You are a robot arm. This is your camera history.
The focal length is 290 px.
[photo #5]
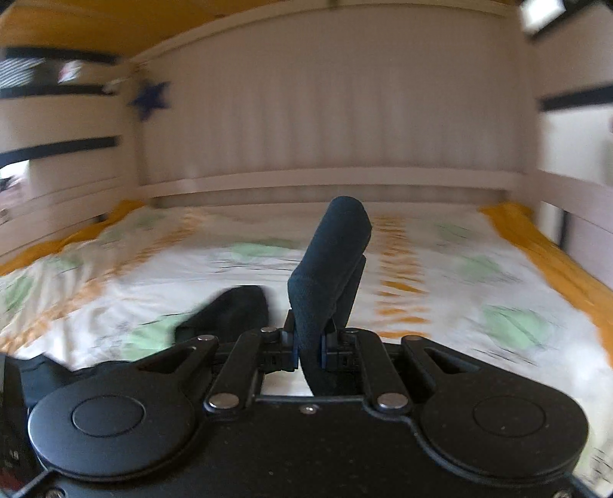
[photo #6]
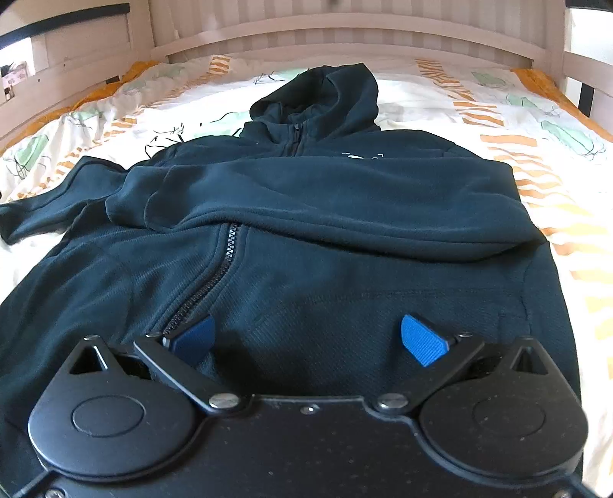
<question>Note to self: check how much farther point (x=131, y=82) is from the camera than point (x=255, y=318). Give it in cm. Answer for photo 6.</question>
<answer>66.8 centimetres.</answer>
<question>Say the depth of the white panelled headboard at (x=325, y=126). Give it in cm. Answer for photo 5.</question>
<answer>Around 105.8 centimetres.</answer>
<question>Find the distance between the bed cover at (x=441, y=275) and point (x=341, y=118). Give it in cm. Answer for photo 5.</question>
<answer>About 73.0 centimetres.</answer>
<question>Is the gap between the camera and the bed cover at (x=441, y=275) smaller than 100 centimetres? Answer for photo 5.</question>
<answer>yep</answer>
